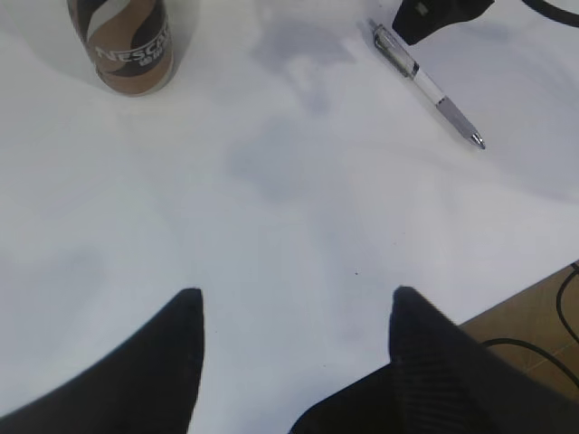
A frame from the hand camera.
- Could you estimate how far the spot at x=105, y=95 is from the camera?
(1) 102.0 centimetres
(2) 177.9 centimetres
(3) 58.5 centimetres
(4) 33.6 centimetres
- (4) 33.6 centimetres
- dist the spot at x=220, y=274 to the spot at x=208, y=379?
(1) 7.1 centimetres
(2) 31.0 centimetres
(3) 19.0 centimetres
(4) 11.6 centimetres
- (1) 7.1 centimetres
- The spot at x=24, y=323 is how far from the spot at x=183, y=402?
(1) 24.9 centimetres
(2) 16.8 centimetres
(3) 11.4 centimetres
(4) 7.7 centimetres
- (1) 24.9 centimetres
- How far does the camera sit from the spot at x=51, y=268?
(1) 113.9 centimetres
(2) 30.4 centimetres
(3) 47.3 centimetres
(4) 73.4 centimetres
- (2) 30.4 centimetres
